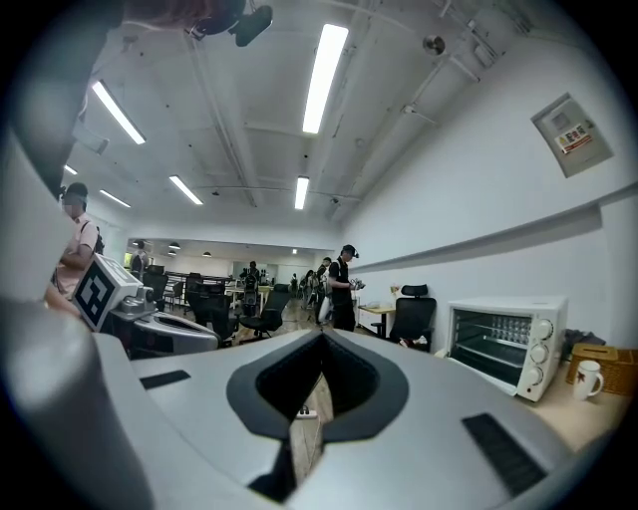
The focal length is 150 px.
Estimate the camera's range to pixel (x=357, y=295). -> It's 359.9 centimeters away.
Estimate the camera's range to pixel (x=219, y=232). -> It's 401.4 centimeters away.
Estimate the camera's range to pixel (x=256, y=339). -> It's 207.7 centimeters away.
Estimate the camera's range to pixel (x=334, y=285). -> It's 206.8 centimeters away.
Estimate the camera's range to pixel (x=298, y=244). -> It's 446.0 centimeters away.
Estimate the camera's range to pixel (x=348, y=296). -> It's 213.3 centimeters away.
